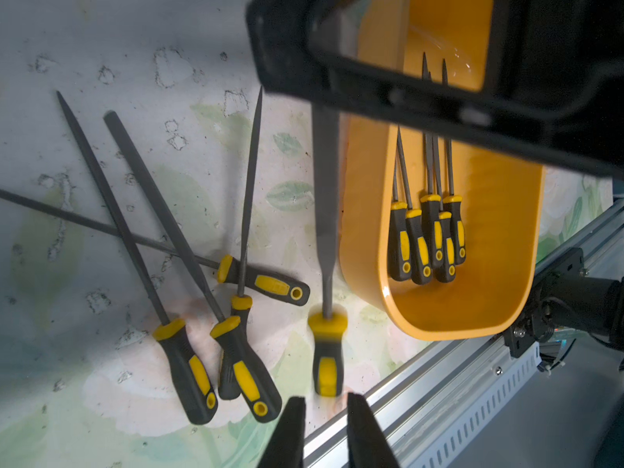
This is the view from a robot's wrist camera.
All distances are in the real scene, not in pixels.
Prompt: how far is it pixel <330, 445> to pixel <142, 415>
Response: Approximately 137 mm

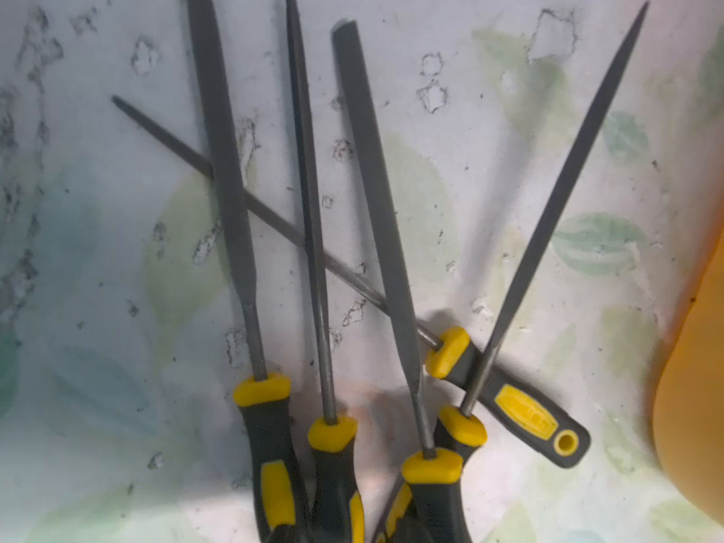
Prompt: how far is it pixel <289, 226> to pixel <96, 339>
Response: Approximately 62 mm

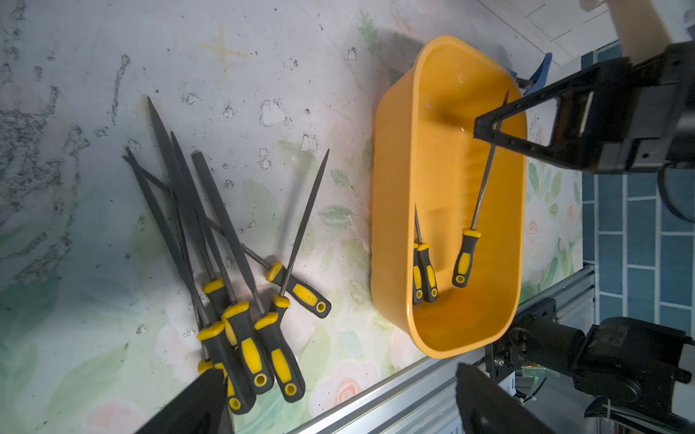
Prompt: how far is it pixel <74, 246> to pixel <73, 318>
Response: Approximately 40 mm

